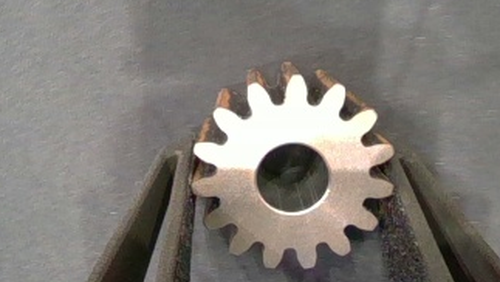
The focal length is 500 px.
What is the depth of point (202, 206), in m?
0.13
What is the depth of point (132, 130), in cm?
12.9
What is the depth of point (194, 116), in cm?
12.7
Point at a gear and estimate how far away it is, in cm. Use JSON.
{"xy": [277, 202], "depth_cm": 11.5}
